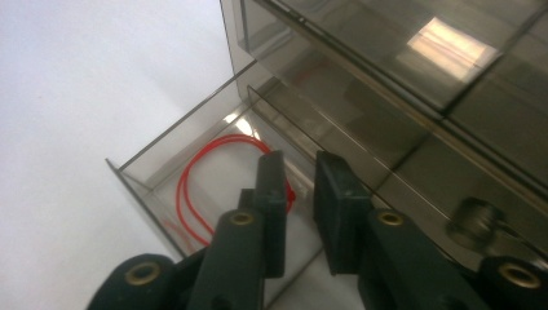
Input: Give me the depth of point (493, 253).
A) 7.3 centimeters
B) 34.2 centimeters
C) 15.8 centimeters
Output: A)
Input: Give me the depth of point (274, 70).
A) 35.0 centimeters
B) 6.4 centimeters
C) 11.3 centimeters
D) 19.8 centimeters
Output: C)
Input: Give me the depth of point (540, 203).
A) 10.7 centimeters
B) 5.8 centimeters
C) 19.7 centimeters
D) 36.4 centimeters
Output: B)
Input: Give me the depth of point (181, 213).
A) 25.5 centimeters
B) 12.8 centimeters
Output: B)
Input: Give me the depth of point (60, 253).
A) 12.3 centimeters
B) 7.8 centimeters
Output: A)
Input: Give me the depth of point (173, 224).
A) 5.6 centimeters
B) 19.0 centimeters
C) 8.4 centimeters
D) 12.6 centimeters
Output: D)
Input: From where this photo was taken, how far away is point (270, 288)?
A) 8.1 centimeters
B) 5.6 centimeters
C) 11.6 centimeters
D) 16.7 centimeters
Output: C)
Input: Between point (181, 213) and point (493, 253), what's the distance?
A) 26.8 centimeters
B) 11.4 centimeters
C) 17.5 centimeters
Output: B)
